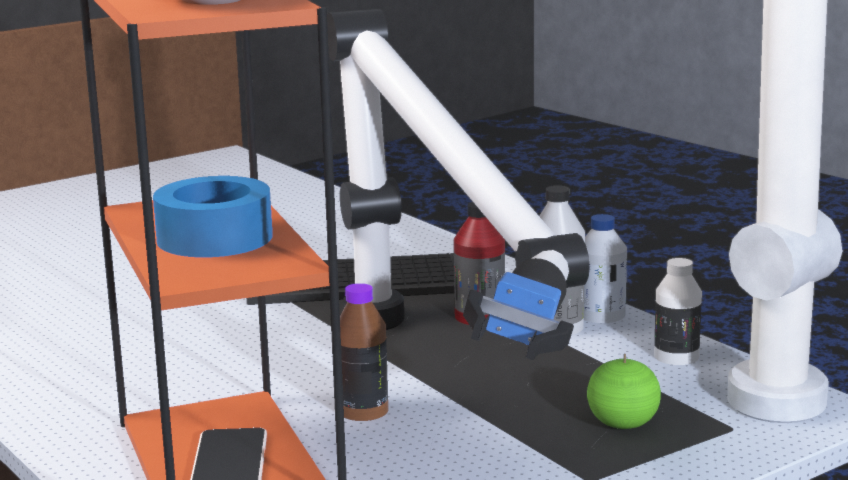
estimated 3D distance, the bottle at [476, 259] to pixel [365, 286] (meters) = 0.28
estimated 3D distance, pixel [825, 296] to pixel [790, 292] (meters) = 2.74
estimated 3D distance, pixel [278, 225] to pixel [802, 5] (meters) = 0.58
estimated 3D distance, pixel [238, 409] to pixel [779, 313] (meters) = 0.61
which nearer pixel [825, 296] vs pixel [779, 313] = pixel [779, 313]
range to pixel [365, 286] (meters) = 1.66
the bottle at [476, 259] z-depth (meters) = 1.90
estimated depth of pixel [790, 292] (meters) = 1.61
